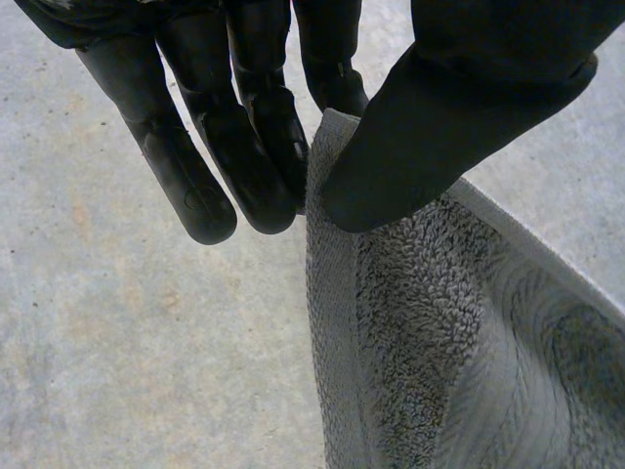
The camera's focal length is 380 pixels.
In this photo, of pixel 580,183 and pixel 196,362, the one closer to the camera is pixel 196,362.
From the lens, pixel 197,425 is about 24.7 in away.
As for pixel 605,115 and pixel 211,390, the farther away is pixel 605,115.
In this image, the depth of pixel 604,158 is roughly 32.3 in.
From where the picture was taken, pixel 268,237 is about 27.7 in away.
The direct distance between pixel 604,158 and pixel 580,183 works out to 3.4 in.
